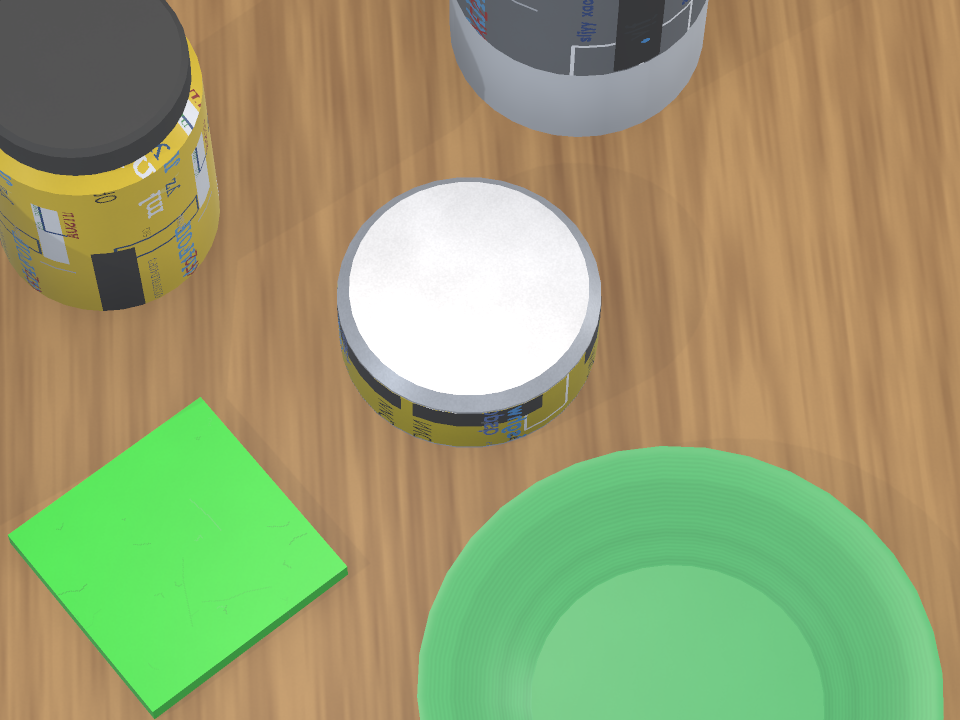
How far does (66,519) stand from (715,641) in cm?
20.9

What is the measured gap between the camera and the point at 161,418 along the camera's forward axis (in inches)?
40.68

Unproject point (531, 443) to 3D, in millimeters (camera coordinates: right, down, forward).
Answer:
(17, 27, 1030)

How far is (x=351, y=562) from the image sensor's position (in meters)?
1.011

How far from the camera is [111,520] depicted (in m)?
1.010

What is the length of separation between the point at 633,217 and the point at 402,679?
181 millimetres

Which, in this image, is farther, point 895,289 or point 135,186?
point 895,289

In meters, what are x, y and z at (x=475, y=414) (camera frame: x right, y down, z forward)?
(-0.001, 0.017, 1.002)

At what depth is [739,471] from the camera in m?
1.008

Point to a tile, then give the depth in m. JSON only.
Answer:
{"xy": [177, 556], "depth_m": 1.005}

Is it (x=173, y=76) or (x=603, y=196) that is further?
(x=603, y=196)

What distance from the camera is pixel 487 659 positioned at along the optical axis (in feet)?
3.233

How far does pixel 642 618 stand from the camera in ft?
3.278

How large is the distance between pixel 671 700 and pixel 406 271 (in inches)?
6.33

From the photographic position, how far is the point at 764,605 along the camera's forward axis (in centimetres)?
100.1

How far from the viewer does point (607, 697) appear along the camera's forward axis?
3.240ft

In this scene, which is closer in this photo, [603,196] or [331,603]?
[331,603]

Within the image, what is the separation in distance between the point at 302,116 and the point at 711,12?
14.7cm
